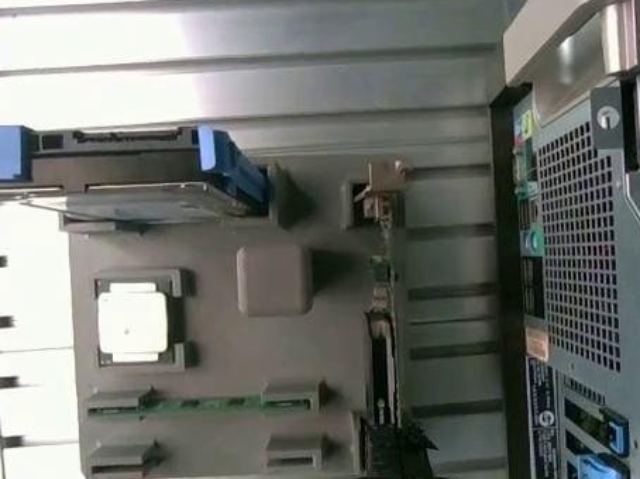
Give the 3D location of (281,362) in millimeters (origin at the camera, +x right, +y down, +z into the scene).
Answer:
(-25, 81, 363)

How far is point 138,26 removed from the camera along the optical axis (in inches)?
15.09

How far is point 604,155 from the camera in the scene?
0.744 feet

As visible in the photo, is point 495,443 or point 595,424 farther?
point 495,443

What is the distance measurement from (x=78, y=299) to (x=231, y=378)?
0.366ft

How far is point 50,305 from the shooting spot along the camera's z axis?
0.38m

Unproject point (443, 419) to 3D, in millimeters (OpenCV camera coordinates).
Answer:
(83, 121, 361)

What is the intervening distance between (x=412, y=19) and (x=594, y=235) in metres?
0.20

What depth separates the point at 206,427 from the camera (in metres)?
0.36

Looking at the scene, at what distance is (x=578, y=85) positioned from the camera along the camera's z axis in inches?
9.83

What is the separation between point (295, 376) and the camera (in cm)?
36.2

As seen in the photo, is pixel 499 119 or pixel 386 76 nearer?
pixel 499 119

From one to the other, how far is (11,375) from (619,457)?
0.37m

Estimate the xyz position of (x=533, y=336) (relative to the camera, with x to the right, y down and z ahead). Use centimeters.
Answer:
(13.1, 5.9, 32.7)

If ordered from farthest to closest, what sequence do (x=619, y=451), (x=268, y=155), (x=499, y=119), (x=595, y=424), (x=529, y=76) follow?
(x=268, y=155) → (x=499, y=119) → (x=529, y=76) → (x=595, y=424) → (x=619, y=451)

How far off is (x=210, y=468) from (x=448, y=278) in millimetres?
201

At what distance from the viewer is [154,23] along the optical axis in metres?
0.38

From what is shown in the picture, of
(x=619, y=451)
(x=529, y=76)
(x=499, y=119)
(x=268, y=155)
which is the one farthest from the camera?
(x=268, y=155)

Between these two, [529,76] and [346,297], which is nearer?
[529,76]

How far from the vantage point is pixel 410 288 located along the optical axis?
0.37 meters

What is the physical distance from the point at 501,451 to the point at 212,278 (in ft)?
0.74

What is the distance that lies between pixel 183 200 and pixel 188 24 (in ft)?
0.59

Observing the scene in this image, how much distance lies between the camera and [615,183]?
8.56 inches
